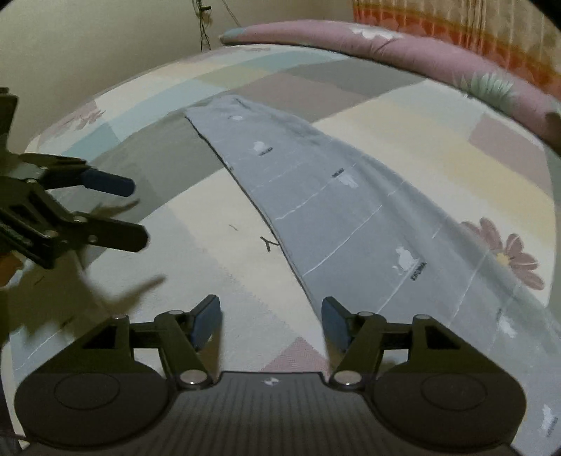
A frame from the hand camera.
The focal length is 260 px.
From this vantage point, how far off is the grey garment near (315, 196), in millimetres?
about 231 mm
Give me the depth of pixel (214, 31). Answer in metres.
about 1.290 m
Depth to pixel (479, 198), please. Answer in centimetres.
about 21.6 cm
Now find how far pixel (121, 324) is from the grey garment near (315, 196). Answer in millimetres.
about 191 mm
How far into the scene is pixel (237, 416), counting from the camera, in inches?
about 1.7 in
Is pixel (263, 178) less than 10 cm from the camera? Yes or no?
no
